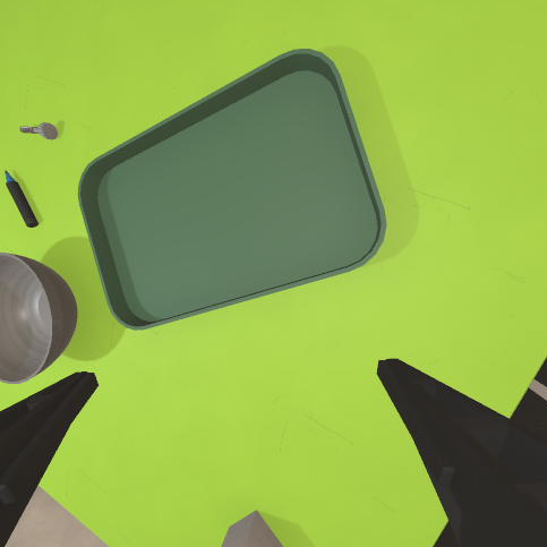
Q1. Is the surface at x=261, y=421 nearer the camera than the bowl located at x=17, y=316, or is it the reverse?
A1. The surface at x=261, y=421.

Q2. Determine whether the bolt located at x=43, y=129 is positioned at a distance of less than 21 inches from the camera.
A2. Yes.

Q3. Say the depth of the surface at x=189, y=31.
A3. Approximately 10.6 inches.

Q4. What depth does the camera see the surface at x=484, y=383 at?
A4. Approximately 9.1 inches.

